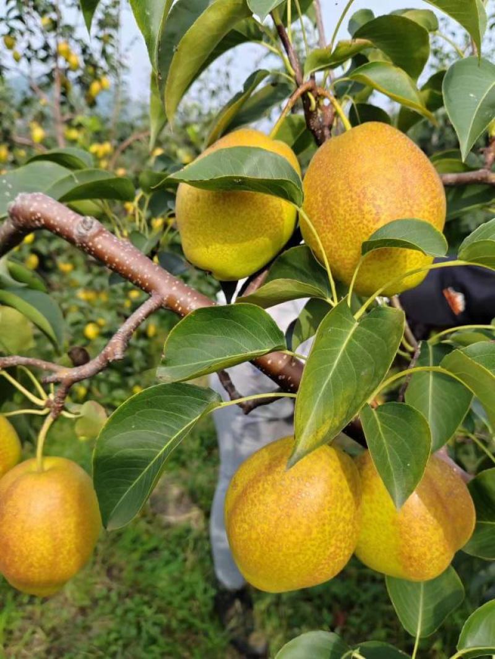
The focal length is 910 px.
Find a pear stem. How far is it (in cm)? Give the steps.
Position in the image: (42, 441)
Endpoints: (38, 470), (49, 415)
Size in pixels = √((49 − 38)² + (470 − 415)²) = 56 px
Actual size ≈ 3.7 cm
Depth = focal length × actual size ÷ size in pixels = 910 × 3.7 ÷ 56 = 60.1 cm
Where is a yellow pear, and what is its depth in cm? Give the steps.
Position in the image: (369, 203)
Endpoints: (369, 293), (371, 121)
Size in pixels = √((371 − 369)² + (293 − 121)²) = 172 px
Actual size ≈ 9.8 cm
Depth = focal length × actual size ÷ size in pixels = 910 × 9.8 ÷ 172 = 51.8 cm
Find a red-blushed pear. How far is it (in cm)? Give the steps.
Position in the image: (292, 516)
Endpoints: (263, 590), (323, 446)
Size in pixels = √((323 − 263)² + (590 − 446)²) = 156 px
Actual size ≈ 8.6 cm
Depth = focal length × actual size ÷ size in pixels = 910 × 8.6 ÷ 156 = 50.2 cm
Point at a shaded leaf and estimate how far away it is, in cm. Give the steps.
Position in the image: (343, 371)
Endpoints: (291, 461), (381, 307)
Size in pixels = √((381 − 291)² + (461 − 307)²) = 178 px
Actual size ≈ 8.8 cm
Depth = focal length × actual size ÷ size in pixels = 910 × 8.8 ÷ 178 = 45.0 cm
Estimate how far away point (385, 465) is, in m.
0.464
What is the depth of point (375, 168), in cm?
51.2
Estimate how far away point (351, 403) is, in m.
0.440
